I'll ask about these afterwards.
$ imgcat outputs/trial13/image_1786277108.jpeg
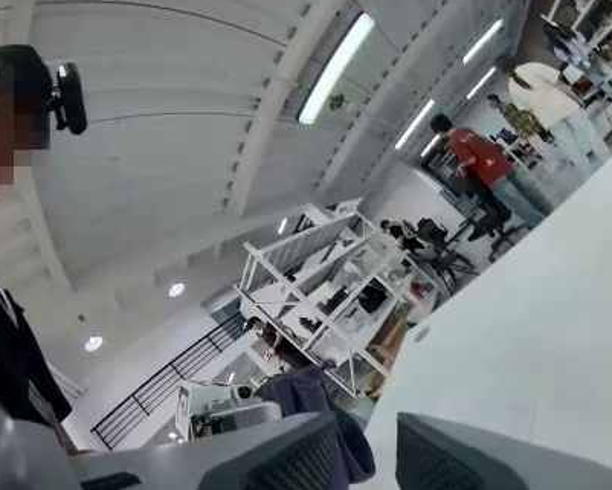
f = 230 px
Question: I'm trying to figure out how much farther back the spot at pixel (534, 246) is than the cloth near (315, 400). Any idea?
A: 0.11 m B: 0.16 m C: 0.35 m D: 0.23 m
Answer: B

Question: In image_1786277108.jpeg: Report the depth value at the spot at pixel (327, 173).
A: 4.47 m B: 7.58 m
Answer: A

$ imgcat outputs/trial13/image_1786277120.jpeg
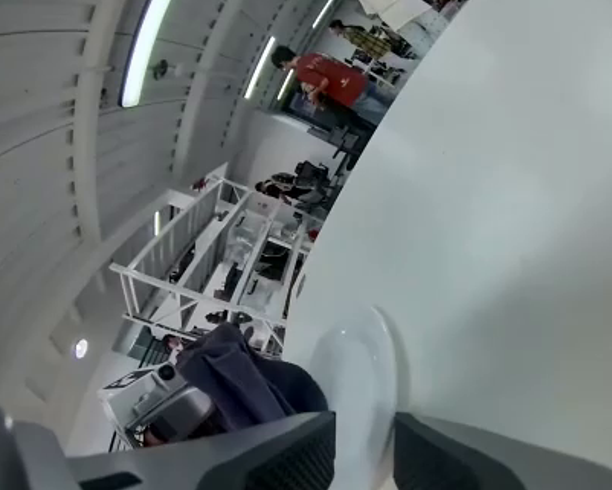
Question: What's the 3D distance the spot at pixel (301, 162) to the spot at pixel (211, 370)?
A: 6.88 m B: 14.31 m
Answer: A

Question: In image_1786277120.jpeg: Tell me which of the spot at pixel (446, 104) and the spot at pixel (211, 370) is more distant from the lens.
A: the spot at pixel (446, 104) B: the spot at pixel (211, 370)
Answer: A

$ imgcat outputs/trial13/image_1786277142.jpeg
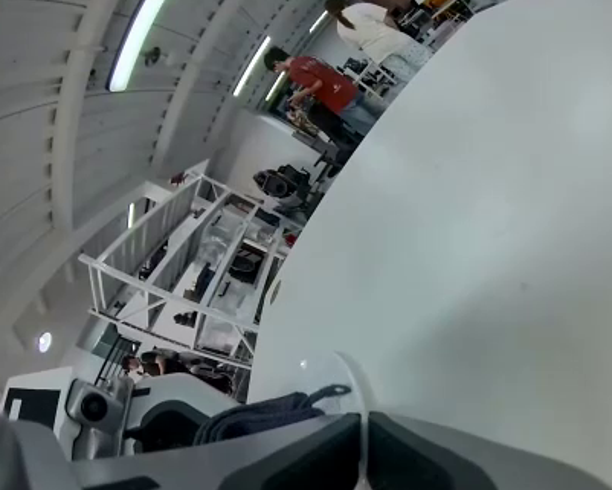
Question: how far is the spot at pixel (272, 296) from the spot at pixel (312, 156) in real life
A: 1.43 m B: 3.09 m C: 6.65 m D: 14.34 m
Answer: C

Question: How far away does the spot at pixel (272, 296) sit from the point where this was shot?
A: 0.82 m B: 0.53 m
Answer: B

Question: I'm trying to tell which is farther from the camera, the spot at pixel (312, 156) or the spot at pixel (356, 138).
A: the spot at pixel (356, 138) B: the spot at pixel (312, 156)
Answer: B

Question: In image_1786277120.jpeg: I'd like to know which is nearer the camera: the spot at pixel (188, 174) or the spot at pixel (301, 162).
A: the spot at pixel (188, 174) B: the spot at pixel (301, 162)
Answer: A

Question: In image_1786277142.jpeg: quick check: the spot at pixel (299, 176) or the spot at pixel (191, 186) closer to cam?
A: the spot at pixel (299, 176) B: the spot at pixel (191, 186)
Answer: B

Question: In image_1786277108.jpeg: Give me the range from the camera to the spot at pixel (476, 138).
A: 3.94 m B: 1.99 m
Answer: B

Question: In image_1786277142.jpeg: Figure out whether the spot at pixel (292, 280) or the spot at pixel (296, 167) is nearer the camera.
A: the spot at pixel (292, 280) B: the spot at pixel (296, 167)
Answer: A

